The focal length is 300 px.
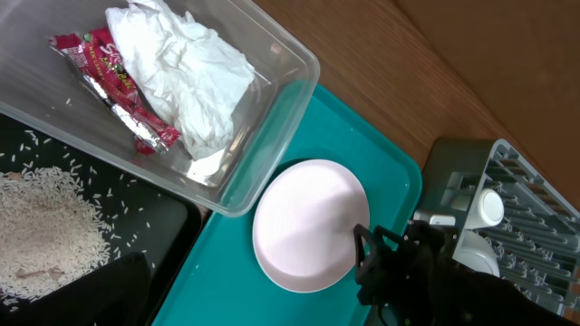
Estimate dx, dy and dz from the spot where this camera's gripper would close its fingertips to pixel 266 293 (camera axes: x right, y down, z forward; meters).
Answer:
(-0.033, 0.146, 0.311)

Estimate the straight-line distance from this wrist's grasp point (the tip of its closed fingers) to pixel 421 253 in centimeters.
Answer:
27.0

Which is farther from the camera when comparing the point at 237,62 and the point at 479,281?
the point at 237,62

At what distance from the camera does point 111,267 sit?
0.078 metres

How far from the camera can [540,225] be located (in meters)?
0.637

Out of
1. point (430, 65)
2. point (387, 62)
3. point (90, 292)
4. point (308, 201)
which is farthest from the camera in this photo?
point (430, 65)

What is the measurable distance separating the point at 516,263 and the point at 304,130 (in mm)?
600

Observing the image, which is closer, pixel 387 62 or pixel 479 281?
pixel 479 281

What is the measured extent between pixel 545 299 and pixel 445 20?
0.651m

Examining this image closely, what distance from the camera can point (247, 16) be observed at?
0.942ft

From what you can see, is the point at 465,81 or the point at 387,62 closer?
the point at 387,62

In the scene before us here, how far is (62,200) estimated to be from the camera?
11.76 inches

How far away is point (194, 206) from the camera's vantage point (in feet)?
1.165

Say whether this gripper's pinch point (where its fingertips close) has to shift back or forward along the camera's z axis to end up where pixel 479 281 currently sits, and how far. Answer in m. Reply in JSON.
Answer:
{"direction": "back", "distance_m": 0.022}

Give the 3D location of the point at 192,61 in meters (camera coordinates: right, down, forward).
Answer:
(-0.106, -0.110, 0.314)

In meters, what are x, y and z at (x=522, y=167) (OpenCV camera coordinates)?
(0.392, 0.007, 0.494)

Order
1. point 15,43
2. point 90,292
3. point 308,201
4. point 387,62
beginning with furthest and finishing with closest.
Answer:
point 387,62 → point 308,201 → point 15,43 → point 90,292

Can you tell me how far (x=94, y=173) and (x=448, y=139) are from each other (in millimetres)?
534

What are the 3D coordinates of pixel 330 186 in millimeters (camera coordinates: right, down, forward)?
(58, 34, 437)

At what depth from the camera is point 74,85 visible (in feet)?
0.975

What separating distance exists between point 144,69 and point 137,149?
0.280 feet

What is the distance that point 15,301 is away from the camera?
0.288m

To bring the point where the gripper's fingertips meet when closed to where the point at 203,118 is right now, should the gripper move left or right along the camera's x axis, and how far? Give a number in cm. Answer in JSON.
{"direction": "left", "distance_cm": 9.5}

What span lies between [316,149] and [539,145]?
52.3 centimetres

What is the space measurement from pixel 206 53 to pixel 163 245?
0.225 metres

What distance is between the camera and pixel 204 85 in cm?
32.5

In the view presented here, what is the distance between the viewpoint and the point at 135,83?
300 millimetres
